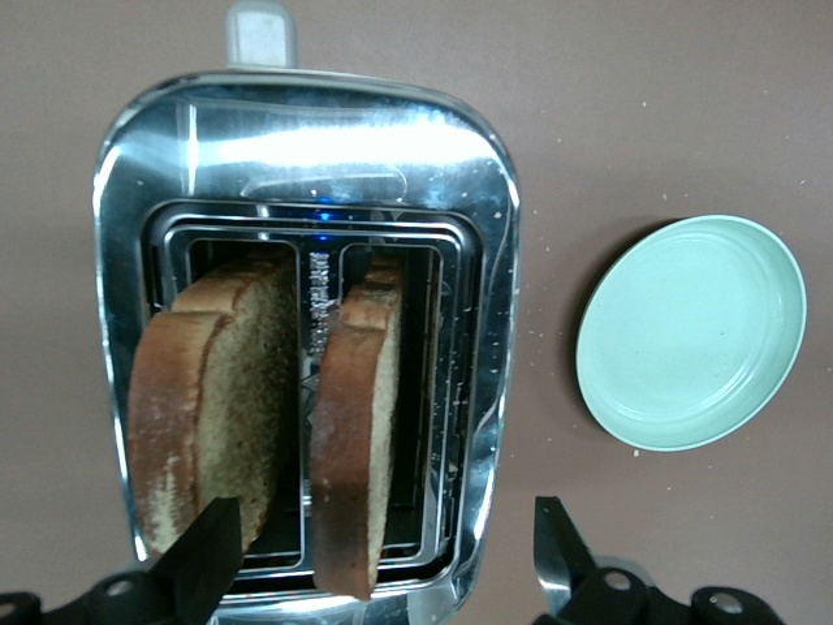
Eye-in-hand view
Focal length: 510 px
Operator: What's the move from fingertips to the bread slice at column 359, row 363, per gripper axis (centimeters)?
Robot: 0.9 left; 4.8 up; 0.2 back
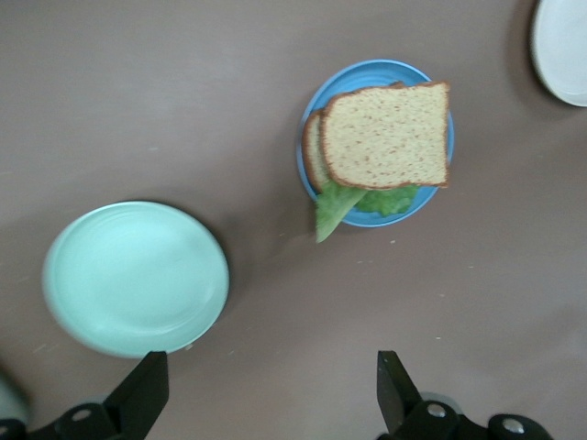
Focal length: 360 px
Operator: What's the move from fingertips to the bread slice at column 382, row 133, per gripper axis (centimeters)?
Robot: 10.4 right; 14.2 up; 24.0 forward
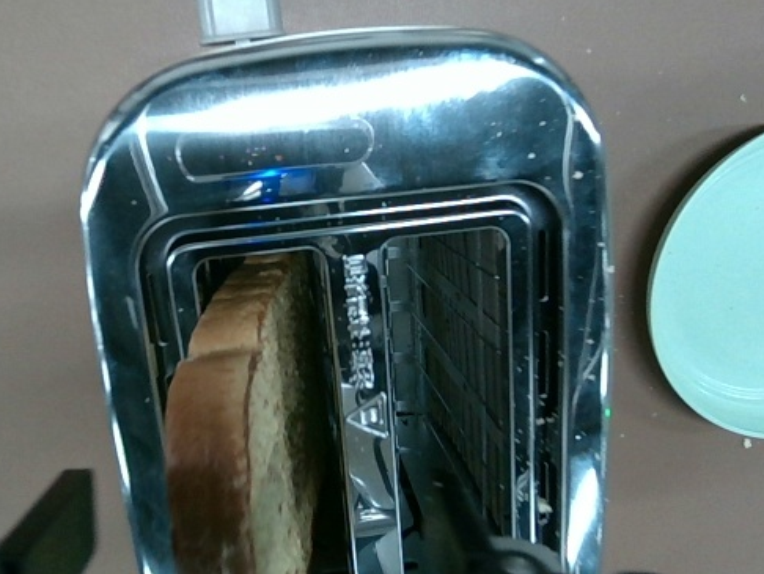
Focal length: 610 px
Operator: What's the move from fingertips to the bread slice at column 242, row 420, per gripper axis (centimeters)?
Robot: 0.2 left; 2.7 up; 2.5 back
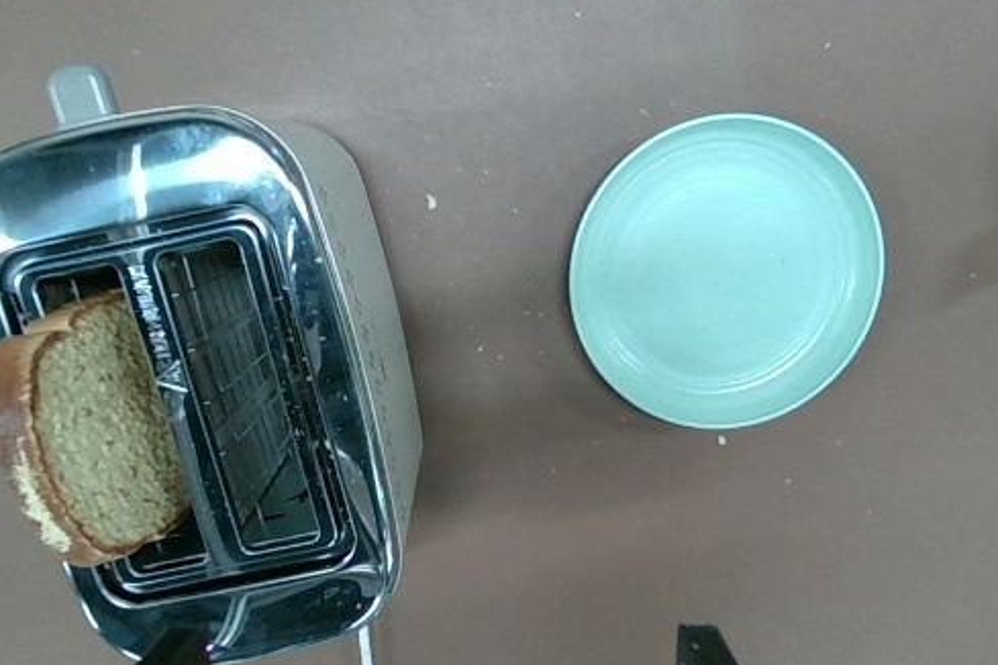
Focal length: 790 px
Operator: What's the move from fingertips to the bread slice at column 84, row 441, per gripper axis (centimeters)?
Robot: 15.4 left; 1.0 up; 15.0 forward
